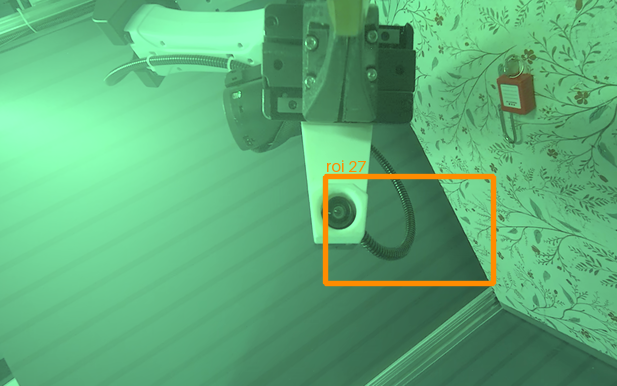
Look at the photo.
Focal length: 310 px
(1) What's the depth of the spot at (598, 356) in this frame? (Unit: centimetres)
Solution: 48.7
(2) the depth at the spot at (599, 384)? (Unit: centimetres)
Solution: 48.7
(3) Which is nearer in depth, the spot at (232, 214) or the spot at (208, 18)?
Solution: spot at (208, 18)
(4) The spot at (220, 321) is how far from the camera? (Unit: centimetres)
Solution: 74.7
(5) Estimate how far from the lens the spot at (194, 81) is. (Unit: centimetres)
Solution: 74.0
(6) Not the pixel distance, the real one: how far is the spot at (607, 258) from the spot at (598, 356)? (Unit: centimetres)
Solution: 21.9
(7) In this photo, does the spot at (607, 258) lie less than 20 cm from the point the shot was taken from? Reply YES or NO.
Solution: NO
